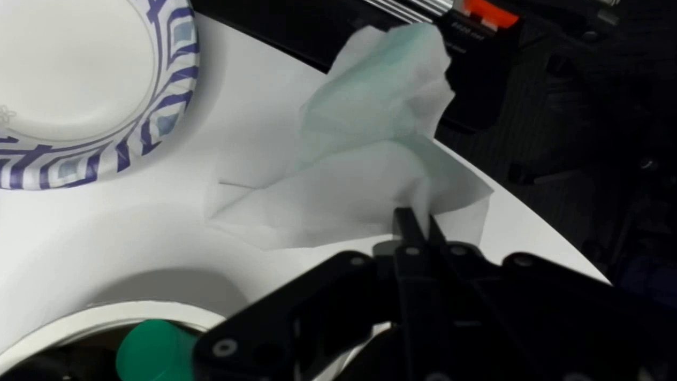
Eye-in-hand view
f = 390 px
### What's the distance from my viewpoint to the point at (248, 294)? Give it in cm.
Around 25.5 cm

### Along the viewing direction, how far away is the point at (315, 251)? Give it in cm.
Around 26.7 cm

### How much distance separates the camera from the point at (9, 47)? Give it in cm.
Around 21.5 cm

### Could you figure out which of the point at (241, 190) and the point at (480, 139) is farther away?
The point at (480, 139)

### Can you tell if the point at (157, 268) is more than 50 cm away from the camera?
No

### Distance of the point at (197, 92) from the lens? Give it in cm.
Around 24.6 cm

